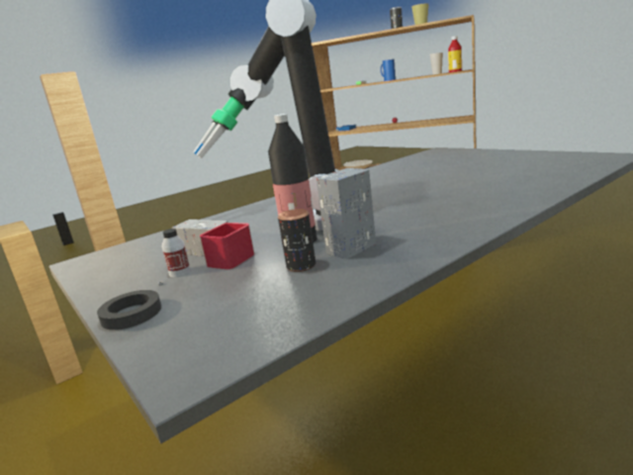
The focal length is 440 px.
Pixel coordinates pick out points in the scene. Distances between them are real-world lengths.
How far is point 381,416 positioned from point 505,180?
85.3cm

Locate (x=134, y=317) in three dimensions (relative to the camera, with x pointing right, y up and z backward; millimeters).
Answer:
(-329, -144, -794)

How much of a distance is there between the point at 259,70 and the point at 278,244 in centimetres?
47.0

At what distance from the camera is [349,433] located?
1373 millimetres

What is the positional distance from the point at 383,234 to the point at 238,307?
16.93 inches

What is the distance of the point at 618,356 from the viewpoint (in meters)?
1.542

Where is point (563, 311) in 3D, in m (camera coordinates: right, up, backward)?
(1.039, -0.310, -1.855)

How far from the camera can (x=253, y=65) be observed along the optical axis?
3.843 ft

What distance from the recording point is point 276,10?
1.008m

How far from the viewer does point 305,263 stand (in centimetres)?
92.2

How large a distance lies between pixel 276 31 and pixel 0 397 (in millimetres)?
1835

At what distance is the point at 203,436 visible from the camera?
1445 mm

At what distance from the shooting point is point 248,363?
2.103 ft

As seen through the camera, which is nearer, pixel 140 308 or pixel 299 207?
pixel 140 308

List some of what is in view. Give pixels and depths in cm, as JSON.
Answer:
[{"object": "can", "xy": [297, 239], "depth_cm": 90.3}, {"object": "box", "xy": [346, 212], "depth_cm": 93.6}, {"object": "bottle", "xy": [290, 171], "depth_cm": 101.5}]

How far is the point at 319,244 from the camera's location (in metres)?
1.069

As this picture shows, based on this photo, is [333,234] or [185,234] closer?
[333,234]

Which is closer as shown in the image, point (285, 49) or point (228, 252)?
point (228, 252)
